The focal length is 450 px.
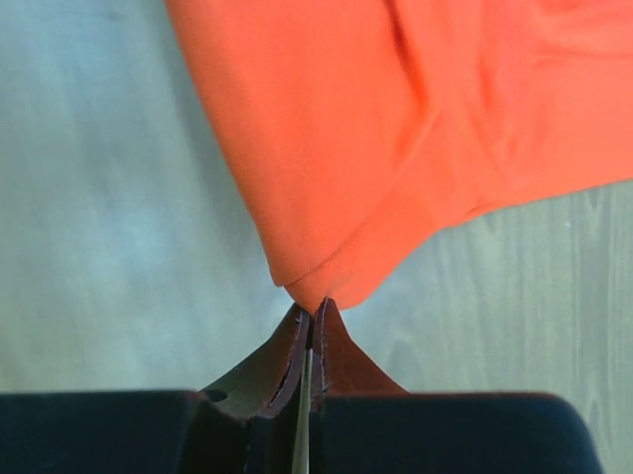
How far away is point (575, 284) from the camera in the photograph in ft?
0.948

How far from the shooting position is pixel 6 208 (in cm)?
22.5

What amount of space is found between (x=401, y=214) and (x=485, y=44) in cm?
9.7

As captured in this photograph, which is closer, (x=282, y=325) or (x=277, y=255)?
(x=282, y=325)

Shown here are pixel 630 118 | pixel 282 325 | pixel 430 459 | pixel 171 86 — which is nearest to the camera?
pixel 430 459

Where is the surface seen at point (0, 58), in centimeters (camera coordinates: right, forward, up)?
(-14.5, 21.1, 8.2)

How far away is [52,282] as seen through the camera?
235 mm

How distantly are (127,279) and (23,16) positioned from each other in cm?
13.1

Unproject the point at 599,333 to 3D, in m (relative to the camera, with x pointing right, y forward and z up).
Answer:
(0.197, 0.301, -0.067)

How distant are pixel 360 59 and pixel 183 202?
11.7 centimetres

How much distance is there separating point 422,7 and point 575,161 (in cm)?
13.0

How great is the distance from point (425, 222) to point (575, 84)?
0.377 feet

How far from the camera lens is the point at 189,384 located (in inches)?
10.23

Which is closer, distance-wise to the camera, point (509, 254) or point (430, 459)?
point (430, 459)

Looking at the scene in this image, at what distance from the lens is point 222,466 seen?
1.62 inches

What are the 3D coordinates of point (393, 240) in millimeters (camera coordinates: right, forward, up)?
(43, 251, -2)

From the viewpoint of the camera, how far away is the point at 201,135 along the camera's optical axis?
23.3 centimetres

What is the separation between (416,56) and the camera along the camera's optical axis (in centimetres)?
22.8

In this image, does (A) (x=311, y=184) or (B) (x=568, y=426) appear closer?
(B) (x=568, y=426)

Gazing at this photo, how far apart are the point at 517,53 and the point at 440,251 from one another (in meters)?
0.115

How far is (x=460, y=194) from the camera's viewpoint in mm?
254

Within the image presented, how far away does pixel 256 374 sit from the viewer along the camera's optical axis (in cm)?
8.5

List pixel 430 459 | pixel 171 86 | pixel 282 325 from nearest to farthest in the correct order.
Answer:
pixel 430 459, pixel 282 325, pixel 171 86
